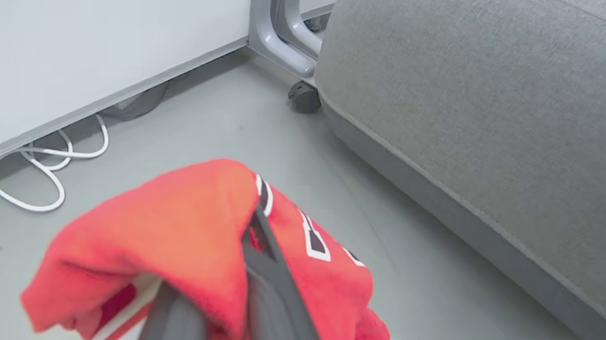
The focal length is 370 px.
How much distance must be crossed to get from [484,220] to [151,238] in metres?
0.455

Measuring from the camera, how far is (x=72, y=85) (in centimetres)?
49.4

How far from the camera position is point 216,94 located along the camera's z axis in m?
0.717

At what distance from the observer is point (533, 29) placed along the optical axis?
35.5cm

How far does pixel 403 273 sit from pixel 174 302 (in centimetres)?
51.0

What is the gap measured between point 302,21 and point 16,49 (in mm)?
531

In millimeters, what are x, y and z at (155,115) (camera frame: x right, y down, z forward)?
(-274, -102, 655)

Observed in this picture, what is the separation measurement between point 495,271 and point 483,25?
1.135ft

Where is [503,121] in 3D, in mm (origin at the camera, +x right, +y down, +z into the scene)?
(191, -47, 392)

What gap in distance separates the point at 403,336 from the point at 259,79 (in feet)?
1.758

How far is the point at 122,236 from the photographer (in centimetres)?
6.9

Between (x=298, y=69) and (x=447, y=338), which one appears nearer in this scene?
(x=447, y=338)

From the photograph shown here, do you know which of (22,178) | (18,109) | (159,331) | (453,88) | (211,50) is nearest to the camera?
(159,331)

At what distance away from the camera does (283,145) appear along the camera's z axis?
2.147 ft

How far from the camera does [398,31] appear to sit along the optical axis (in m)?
0.434

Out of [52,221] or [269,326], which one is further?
[52,221]

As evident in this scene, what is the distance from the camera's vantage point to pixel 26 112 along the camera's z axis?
46.4cm

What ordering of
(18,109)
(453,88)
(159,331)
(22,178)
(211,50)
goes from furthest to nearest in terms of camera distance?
(211,50)
(22,178)
(18,109)
(453,88)
(159,331)

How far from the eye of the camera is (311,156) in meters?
0.651

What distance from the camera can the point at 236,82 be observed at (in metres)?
0.749

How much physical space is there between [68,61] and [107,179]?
0.185 meters

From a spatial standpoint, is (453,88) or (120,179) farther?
(120,179)

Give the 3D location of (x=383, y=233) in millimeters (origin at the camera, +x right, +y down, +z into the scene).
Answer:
(117, 95, 572)
